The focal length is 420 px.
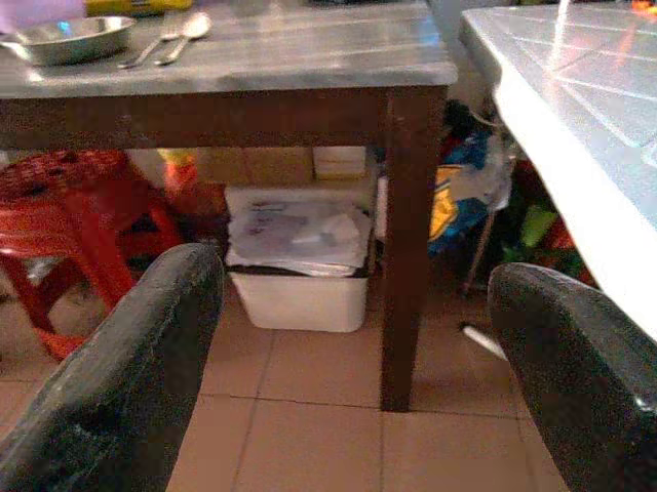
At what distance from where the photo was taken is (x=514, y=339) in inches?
3.63

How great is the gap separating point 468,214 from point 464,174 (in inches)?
3.11

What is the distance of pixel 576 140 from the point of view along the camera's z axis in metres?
0.264

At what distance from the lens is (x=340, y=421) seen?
0.873 meters

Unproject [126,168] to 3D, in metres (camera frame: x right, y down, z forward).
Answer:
(-0.436, -0.159, 0.871)

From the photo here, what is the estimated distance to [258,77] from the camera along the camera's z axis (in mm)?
426

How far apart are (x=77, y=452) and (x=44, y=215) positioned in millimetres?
870

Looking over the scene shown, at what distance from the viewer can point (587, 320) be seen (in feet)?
0.234

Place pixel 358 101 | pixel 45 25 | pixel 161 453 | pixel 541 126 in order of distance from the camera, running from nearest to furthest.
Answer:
pixel 161 453 → pixel 541 126 → pixel 358 101 → pixel 45 25

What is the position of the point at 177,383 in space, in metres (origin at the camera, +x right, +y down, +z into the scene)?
(-0.027, 0.025, 0.072)

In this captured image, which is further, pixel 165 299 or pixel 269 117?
pixel 269 117

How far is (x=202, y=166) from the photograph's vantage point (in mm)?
1062

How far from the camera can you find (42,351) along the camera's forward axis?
1076 millimetres

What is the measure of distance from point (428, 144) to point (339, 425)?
640 millimetres

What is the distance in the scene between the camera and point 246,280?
948 mm

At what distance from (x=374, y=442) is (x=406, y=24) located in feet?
2.473

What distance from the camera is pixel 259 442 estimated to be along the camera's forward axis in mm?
854

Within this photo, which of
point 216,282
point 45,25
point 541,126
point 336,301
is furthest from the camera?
point 336,301

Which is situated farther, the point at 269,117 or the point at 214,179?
the point at 214,179

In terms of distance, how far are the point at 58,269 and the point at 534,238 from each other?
114.3 cm

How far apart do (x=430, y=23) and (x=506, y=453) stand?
0.777m

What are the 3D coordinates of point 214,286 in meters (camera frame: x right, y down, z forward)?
(-0.027, 0.009, 0.093)

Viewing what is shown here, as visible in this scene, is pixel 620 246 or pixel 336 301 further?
pixel 336 301
